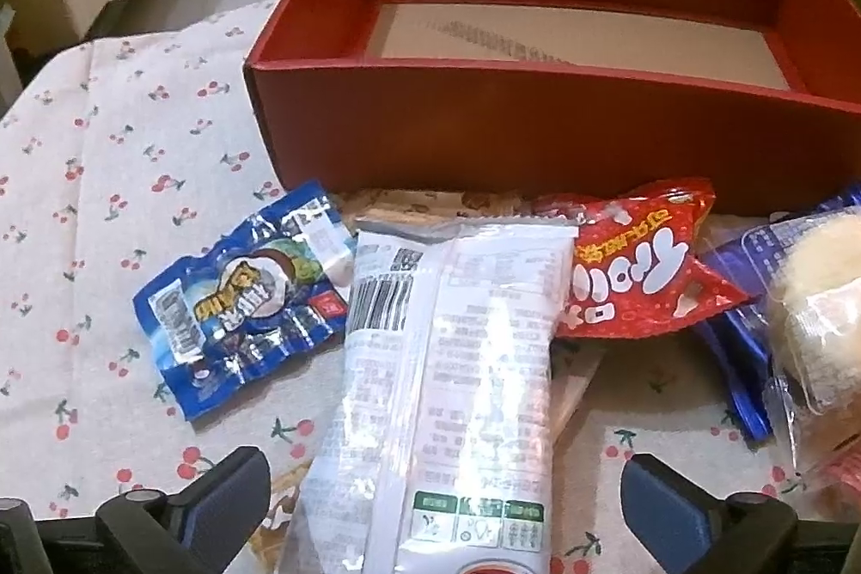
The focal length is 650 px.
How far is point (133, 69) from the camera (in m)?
0.339
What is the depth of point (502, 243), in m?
0.195
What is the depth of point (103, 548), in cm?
8.2
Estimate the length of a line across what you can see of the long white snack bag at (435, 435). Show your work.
Real size ~ 5.6 cm
Opposite edges: (332, 427), (550, 444)
Size in pixels = sqrt((550 - 332)**2 + (444 - 427)**2) = 219 px
